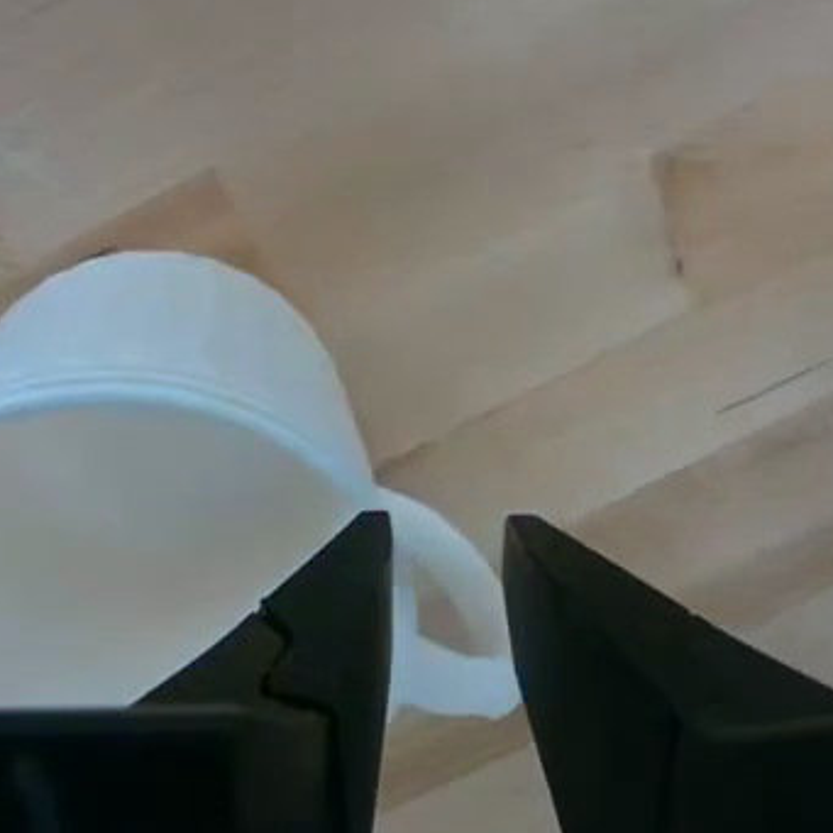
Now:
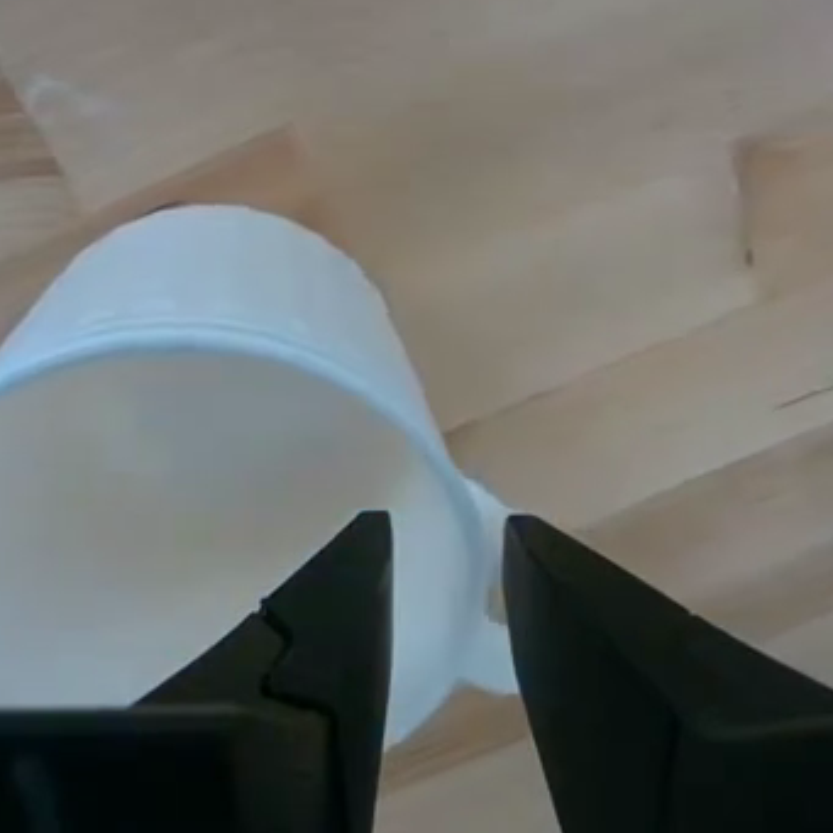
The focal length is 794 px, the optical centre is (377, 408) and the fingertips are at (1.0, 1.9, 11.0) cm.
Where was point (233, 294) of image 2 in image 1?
[162, 339]
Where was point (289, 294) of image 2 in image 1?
[217, 336]
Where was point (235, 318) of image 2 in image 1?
[165, 363]
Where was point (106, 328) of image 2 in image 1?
[37, 380]
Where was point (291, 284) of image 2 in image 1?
[220, 326]
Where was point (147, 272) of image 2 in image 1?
[79, 321]
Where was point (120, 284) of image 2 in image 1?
[53, 335]
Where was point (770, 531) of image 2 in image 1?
[725, 532]
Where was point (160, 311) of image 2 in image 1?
[92, 360]
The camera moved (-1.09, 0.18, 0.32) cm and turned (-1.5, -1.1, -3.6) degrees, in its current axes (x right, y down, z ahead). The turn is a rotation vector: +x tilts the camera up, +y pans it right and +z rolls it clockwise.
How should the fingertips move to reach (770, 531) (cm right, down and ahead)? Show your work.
Match in image 1: (725, 532)
Lens distortion: small
With the camera's turn undone = (725, 532) rotated by (1.5, 1.1, 3.6) degrees = (734, 534)
Disparity in x = 734 - 770 = -36 px
Pixels from centre = 734 - 377 = 357 px
Depth = (focal length * move right - pixels from centre * move ahead) / disparity = (794 * (-1.09) - 357 * 0.32) / (-36) = (-865.46 - 114.24) / (-36) = -979.7 / (-36) = 27.2 cm
Right of the camera ~ 13.6 cm
Down from the camera ~ 4.3 cm
From the fingertips = (right, down, depth) - fingertips = (13.6, 4.3, 27.2) - (1.0, 1.9, 11.0) = (12.6, 2.4, 16.2) cm
Between the fingers? no
